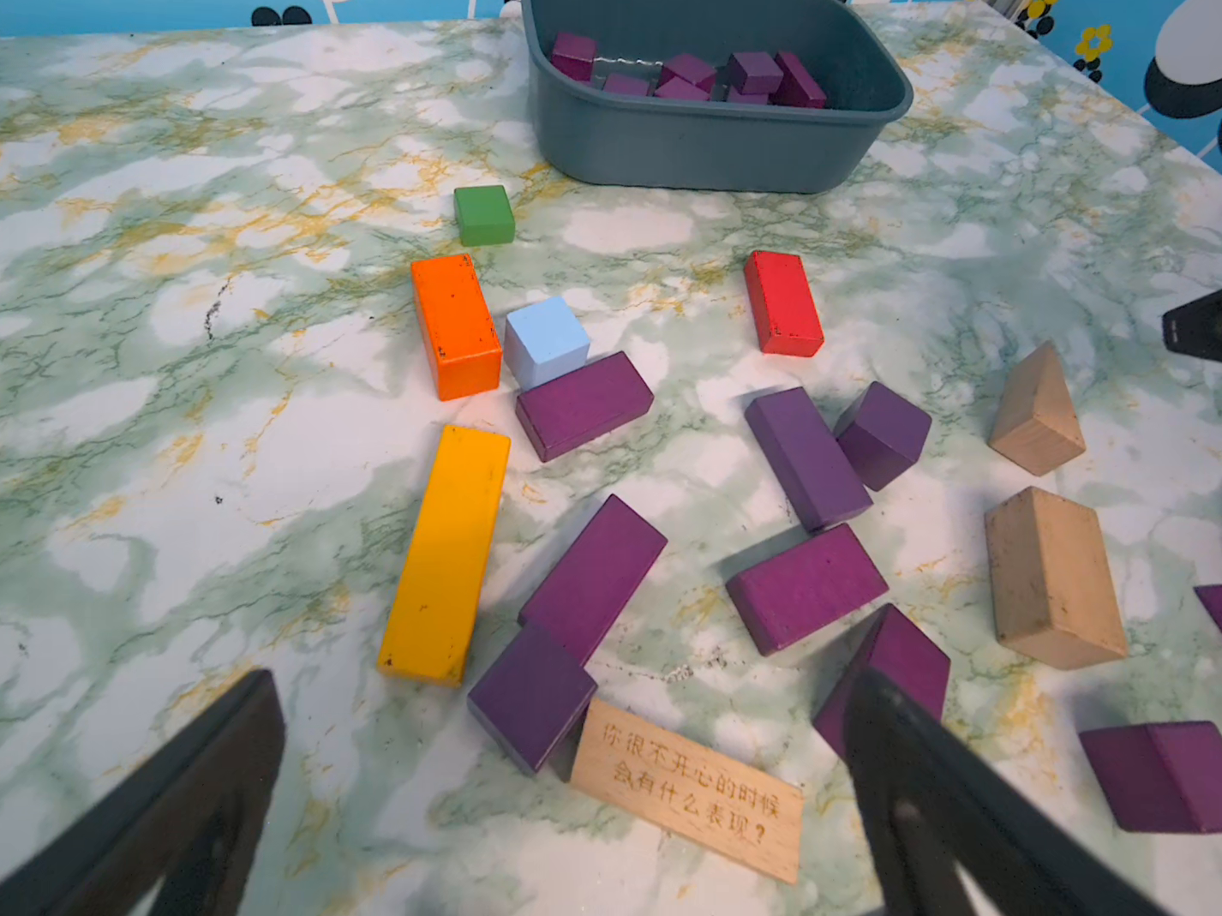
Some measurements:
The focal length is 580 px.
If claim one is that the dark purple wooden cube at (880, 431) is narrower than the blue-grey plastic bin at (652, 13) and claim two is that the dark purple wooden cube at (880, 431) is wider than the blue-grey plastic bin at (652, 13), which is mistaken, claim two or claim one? Claim two
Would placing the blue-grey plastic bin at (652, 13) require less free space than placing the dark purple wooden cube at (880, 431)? No
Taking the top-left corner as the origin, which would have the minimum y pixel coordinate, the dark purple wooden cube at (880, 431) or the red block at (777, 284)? The red block
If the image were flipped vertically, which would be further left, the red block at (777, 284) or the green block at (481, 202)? The green block
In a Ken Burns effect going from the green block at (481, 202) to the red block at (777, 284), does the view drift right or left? Right
